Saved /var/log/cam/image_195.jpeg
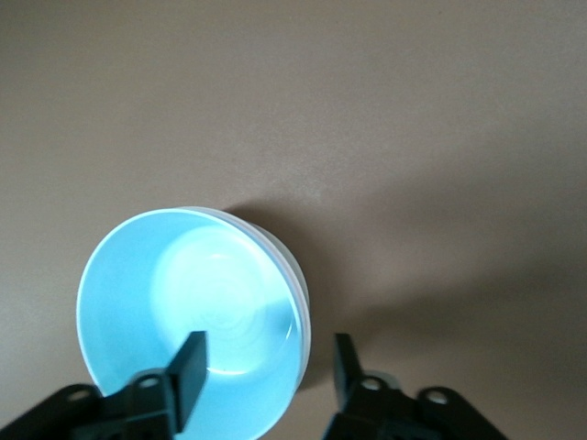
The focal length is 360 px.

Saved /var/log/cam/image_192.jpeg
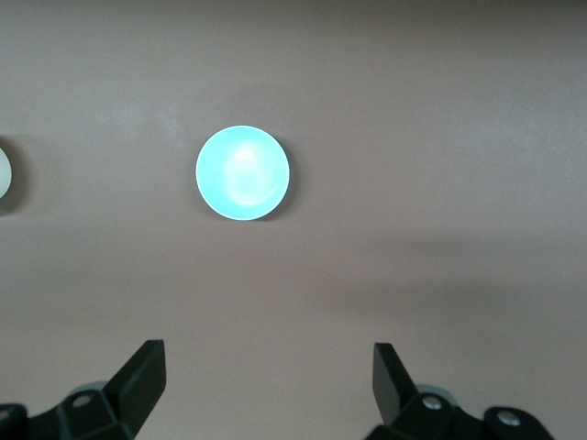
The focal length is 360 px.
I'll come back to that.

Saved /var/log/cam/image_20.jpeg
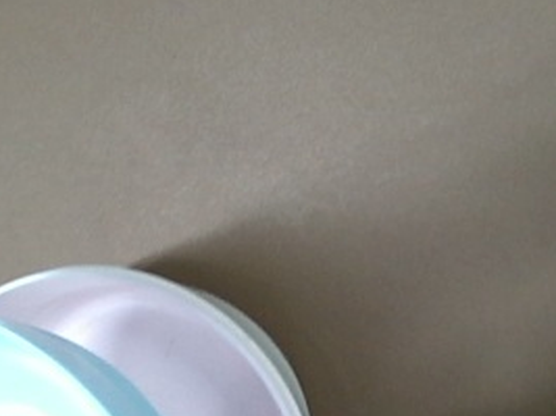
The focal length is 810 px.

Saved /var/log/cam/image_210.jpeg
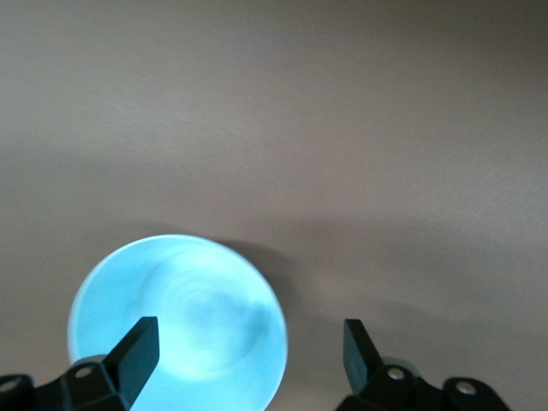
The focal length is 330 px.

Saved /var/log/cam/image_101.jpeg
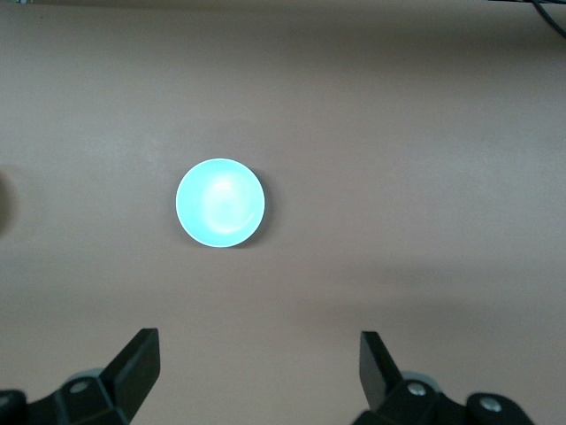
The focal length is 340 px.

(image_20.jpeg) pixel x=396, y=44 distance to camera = 9.1 in.
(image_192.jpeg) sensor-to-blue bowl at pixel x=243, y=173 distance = 19.2 in.
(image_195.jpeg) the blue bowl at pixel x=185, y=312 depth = 8.4 in.
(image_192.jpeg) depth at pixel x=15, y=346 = 21.4 in.
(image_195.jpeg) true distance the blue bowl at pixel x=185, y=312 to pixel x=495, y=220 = 7.1 in.
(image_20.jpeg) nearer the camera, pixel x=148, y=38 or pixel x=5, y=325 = Pixel x=5, y=325.
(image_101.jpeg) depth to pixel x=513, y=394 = 19.7 in.
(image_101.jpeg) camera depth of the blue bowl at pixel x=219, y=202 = 19.5 in.
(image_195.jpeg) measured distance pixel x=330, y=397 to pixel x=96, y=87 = 9.9 in.
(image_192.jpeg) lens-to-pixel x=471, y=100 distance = 18.3 in.
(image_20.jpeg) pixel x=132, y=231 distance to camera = 10.0 in.
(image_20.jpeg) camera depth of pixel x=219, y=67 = 9.6 in.
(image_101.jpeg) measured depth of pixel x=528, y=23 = 19.4 in.
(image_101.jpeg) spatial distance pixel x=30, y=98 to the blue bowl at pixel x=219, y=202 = 12.6 in.
